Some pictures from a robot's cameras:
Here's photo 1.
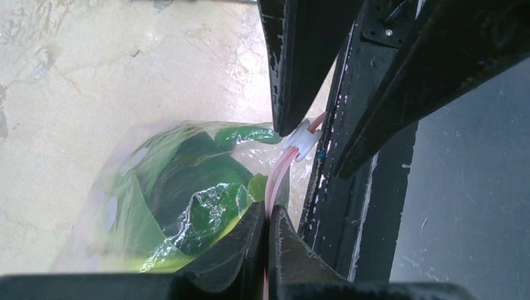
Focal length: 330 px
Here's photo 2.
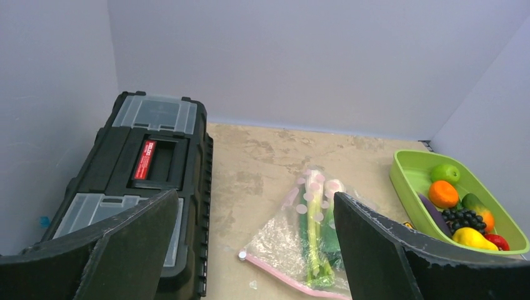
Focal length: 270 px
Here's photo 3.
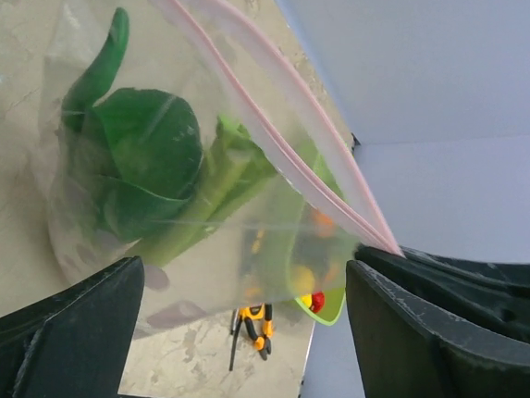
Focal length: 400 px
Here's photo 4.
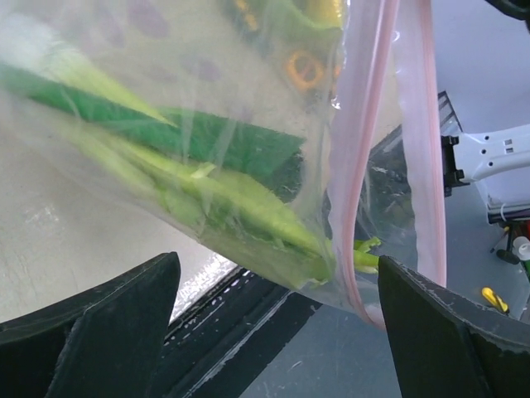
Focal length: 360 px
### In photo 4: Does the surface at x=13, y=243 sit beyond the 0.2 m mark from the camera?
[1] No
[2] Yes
2

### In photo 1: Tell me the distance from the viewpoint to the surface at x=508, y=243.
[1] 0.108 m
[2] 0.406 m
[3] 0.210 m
2

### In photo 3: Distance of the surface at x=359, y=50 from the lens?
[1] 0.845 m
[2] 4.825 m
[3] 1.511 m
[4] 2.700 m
1

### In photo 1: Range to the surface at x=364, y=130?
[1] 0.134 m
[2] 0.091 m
2

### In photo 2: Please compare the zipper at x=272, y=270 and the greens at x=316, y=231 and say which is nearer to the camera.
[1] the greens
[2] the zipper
2

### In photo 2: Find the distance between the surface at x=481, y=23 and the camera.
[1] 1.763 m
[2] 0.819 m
2

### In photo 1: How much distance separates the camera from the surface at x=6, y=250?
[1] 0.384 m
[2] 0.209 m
1

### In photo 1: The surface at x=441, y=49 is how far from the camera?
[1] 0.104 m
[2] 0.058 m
2

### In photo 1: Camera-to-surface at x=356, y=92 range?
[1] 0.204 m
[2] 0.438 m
2

